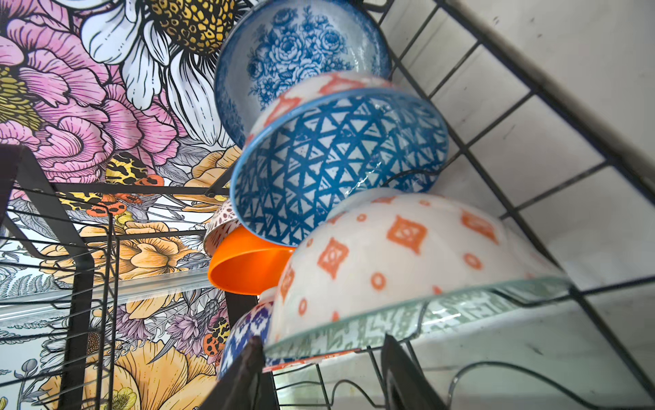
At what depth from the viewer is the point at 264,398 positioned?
12.81 inches

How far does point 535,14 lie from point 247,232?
20.8cm

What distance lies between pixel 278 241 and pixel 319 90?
9.7 cm

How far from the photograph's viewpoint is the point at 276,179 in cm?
14.1

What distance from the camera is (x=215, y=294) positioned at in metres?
0.688

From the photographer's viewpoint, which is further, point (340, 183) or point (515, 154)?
point (340, 183)

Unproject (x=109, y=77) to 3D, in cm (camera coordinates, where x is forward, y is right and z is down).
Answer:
(23.5, -21.5, -13.4)

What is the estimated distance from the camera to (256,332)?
155mm

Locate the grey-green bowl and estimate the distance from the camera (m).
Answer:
(389, 255), 0.063 m

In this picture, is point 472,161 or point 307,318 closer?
point 307,318

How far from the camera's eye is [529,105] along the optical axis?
0.113 metres

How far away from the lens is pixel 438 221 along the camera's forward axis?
6.7 cm

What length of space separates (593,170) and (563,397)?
9.2cm

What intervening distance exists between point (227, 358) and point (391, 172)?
0.164 meters

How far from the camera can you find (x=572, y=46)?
102 mm

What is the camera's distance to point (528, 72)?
0.372 feet

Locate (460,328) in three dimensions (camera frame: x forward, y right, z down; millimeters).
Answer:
(133, 81, 60)

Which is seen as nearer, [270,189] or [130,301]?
[270,189]
